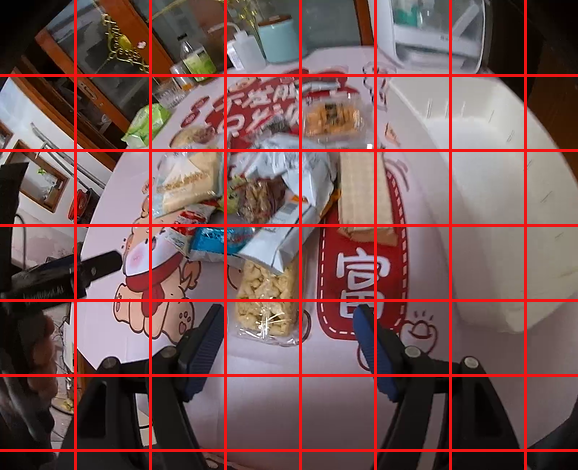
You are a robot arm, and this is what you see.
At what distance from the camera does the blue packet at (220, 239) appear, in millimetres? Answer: Seen from the camera, the blue packet at (220, 239) lies at a depth of 247 millimetres.
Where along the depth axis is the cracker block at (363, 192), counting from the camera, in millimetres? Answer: The cracker block at (363, 192) is at a depth of 227 millimetres.
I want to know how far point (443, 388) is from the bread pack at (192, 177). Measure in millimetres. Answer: The straight-line distance between point (443, 388) and the bread pack at (192, 177) is 356 millimetres.
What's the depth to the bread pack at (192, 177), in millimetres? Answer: The bread pack at (192, 177) lies at roughly 297 millimetres from the camera.
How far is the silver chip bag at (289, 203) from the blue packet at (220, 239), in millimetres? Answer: distance from the silver chip bag at (289, 203) to the blue packet at (220, 239) is roughly 89 millimetres
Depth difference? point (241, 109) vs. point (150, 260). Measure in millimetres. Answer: From the camera, point (241, 109) is more distant than point (150, 260) by 76 millimetres.
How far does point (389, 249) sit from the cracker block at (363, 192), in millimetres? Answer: The direct distance between the cracker block at (363, 192) and point (389, 249) works out to 68 millimetres.
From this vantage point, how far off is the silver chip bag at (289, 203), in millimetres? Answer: The distance between the camera and the silver chip bag at (289, 203) comes out to 228 millimetres.
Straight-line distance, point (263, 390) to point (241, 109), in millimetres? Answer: Point (241, 109) lies at a distance from point (263, 390) of about 473 millimetres.
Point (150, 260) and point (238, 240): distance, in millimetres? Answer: Between point (150, 260) and point (238, 240), the distance is 176 millimetres.
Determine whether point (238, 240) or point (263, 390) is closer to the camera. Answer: Checking point (238, 240) against point (263, 390), the one with less depth is point (263, 390).
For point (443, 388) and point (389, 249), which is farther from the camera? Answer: Between point (443, 388) and point (389, 249), the one lying at greater depth is point (389, 249).
